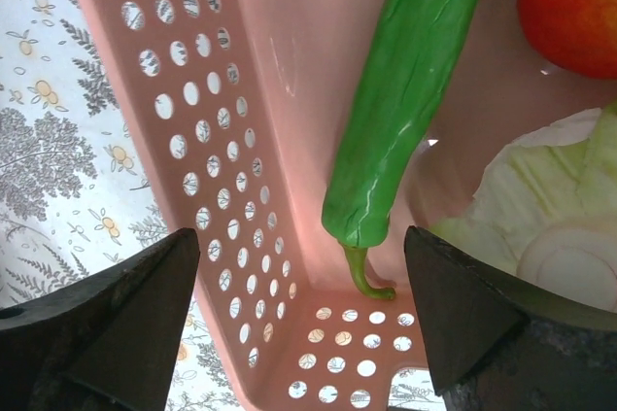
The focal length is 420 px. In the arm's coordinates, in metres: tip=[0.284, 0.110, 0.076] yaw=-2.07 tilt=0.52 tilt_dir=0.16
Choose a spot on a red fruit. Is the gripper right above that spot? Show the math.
Red fruit: pixel (616, 7)
Where the gripper would land: (332, 188)
Error right in the picture ≈ 0.077 m
Error up in the picture ≈ 0.076 m
Picture right, in the arm's axes = (cos(yaw), sin(yaw)) = (cos(-2.07), sin(-2.07)) = (-0.479, -0.878)
Picture up, in the arm's axes = (-sin(yaw), cos(yaw)) = (0.878, -0.479)
Move = error right × picture right + error up × picture up = 0.077 × (-0.479, -0.878) + 0.076 × (0.878, -0.479) = (0.030, -0.104) m
New position = tip + move = (0.284, 0.110) + (0.030, -0.104) = (0.314, 0.006) m
Distance to move = √(0.030² + (-0.104)²) = 0.108 m
Lined up (within 0.02 m)? 0.108 ≥ 0.02, so no
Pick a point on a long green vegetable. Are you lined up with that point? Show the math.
Long green vegetable: pixel (402, 94)
Where the gripper would land: (332, 188)
Error right in the picture ≈ 0.026 m
Error up in the picture ≈ 0.043 m
Picture right, in the arm's axes = (cos(yaw), sin(yaw)) = (cos(-2.07), sin(-2.07)) = (-0.479, -0.878)
Picture up, in the arm's axes = (-sin(yaw), cos(yaw)) = (0.878, -0.479)
Move = error right × picture right + error up × picture up = 0.026 × (-0.479, -0.878) + 0.043 × (0.878, -0.479) = (0.025, -0.043) m
New position = tip + move = (0.284, 0.110) + (0.025, -0.043) = (0.309, 0.067) m
Distance to move = √(0.025² + (-0.043)²) = 0.050 m
Lined up (within 0.02 m)? 0.050 ≥ 0.02, so no
